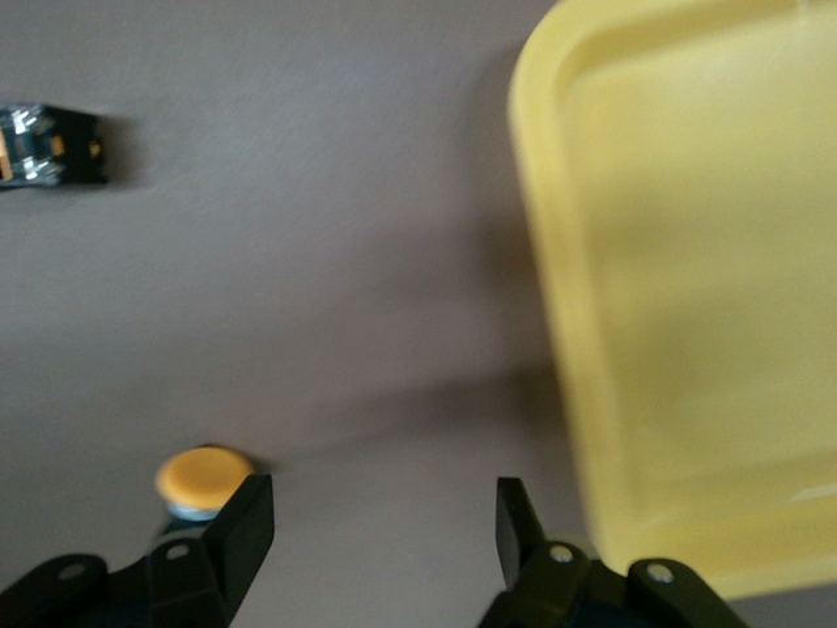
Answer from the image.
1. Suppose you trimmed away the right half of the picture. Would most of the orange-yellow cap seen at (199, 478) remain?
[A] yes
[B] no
[A] yes
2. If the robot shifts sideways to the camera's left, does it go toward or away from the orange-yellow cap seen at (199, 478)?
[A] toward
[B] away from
[A] toward
